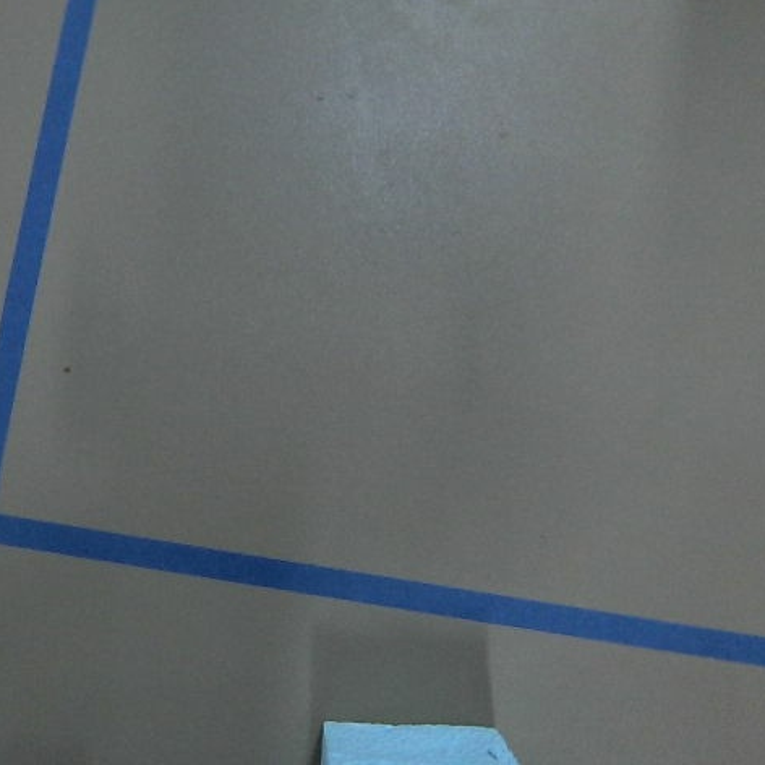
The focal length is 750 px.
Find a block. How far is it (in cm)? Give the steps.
Position in the image: (350, 741)
Edge pixels: (323, 743), (504, 743)
Size in the image = 504 - 323 = 181 px
Actual size ≈ 5.9 cm
Distance = focal length × actual size / size in the image = 750 × 5.9 / 181 = 24.4 cm
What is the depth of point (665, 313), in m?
0.264
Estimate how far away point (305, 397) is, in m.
0.261
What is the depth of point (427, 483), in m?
0.259
